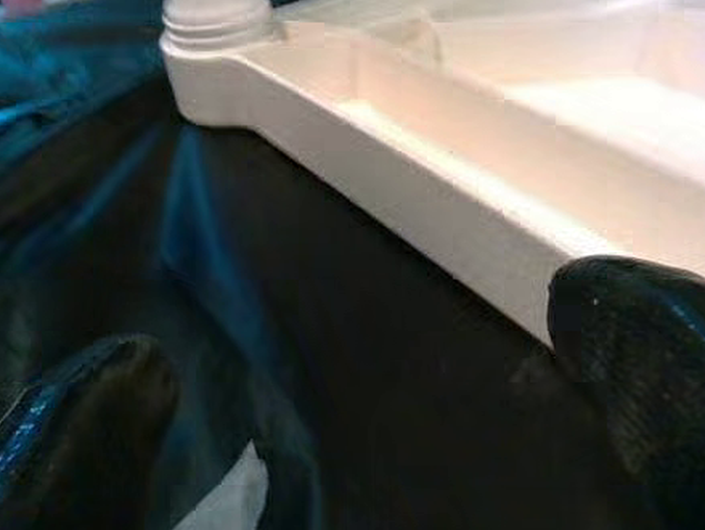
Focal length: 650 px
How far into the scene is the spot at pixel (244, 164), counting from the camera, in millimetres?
roughly 253 millimetres
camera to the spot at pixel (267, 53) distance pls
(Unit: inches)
roughly 10.8 inches
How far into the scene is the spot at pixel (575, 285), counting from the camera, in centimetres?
roughly 9.9 centimetres
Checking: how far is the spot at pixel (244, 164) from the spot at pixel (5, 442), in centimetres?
roughly 19.5 centimetres
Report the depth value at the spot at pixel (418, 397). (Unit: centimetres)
roughly 15.8 centimetres
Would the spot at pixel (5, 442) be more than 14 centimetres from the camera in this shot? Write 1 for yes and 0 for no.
0
